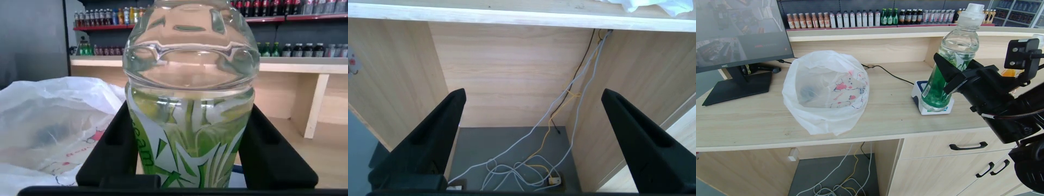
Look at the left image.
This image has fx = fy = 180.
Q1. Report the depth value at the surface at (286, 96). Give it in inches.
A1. 19.6 in

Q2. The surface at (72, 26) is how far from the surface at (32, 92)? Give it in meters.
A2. 1.914 m

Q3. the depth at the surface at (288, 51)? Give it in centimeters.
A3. 154.3 cm

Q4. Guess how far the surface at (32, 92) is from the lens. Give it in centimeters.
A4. 38.9 cm

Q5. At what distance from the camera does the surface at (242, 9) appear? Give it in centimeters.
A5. 158.0 cm

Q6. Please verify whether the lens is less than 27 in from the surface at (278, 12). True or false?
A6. false

